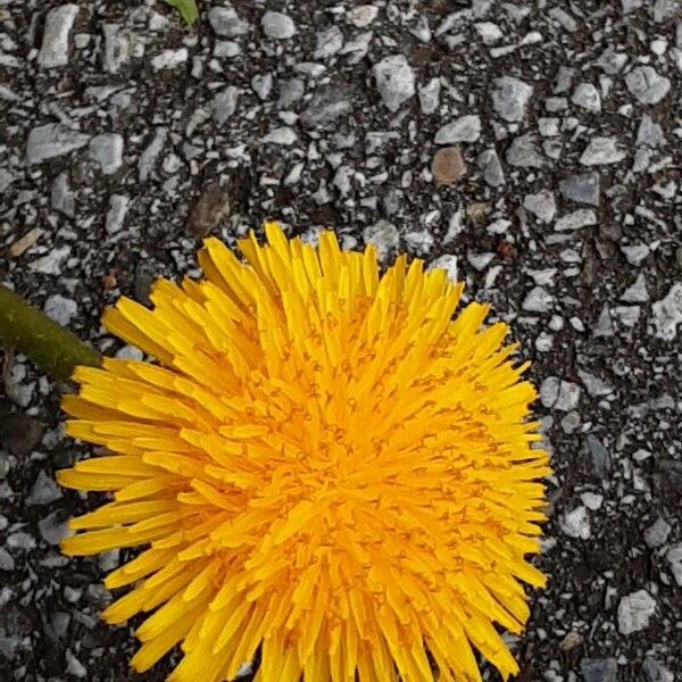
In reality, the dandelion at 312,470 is 3.8 cm wide.
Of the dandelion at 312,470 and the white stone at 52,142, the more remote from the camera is the white stone.
